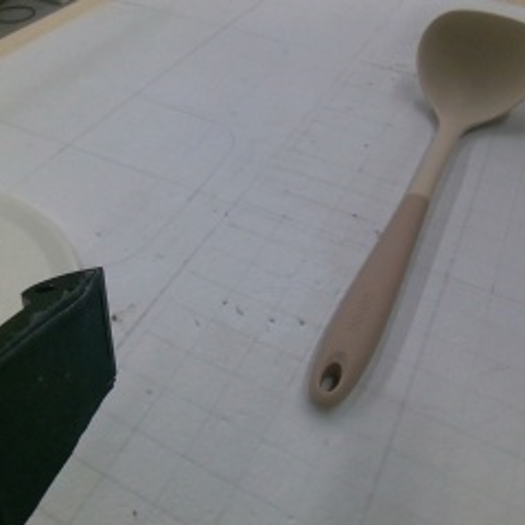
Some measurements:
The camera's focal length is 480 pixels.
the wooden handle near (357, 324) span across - 2 centimetres
